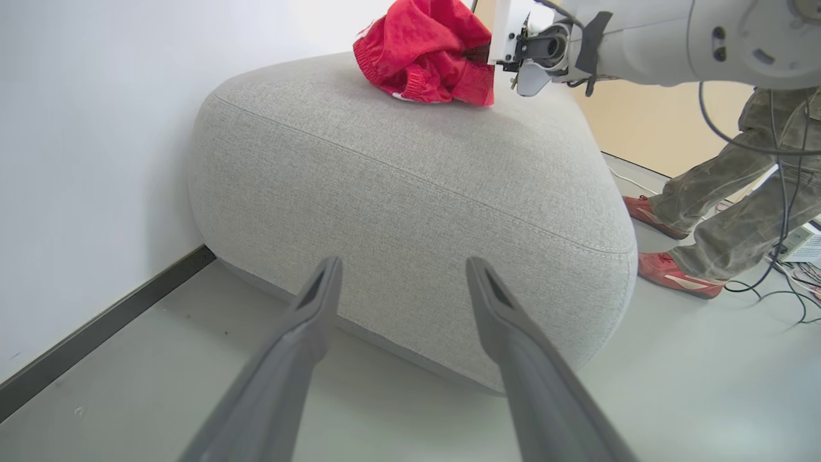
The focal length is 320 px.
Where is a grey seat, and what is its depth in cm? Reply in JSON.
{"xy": [346, 172], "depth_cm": 32.6}
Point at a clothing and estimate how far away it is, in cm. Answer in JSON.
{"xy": [736, 236], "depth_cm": 76.0}
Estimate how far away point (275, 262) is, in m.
0.41
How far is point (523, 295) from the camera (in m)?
0.31
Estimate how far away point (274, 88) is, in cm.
36.1
